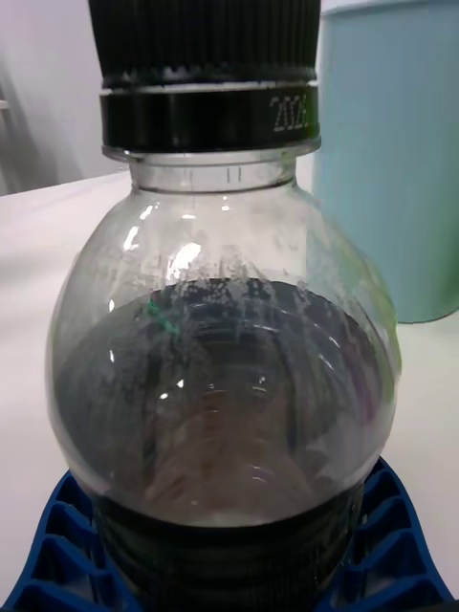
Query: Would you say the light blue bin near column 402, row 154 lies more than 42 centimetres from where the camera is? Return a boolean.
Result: false
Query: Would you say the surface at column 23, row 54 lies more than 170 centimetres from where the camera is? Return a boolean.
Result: false
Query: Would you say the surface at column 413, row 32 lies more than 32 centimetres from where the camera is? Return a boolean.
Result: false
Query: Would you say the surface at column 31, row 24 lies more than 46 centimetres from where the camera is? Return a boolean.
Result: true
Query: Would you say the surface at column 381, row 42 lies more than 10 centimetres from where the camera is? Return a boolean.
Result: true
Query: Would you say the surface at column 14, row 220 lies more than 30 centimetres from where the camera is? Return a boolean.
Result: true
